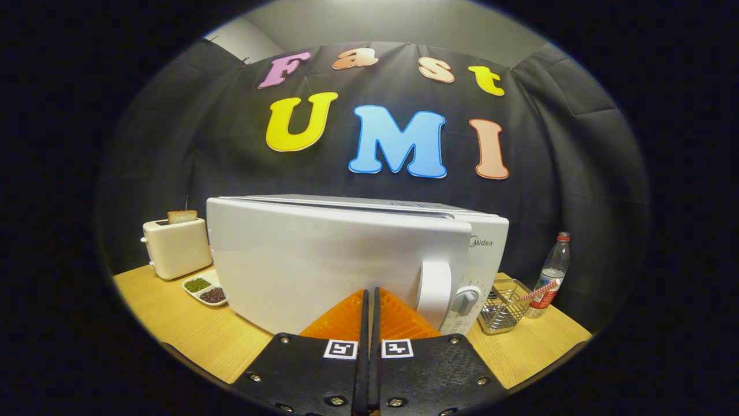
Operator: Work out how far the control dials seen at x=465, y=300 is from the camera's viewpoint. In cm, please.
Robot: Looks like 17.5 centimetres.
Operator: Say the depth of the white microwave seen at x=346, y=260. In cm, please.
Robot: 14.2 centimetres.
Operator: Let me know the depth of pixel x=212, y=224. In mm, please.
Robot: The camera is 178 millimetres from pixel x=212, y=224.
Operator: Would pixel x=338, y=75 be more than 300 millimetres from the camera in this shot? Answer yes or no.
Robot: yes
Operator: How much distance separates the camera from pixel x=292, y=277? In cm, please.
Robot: Looks like 15.6 centimetres.
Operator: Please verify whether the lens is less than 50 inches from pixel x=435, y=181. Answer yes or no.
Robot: yes
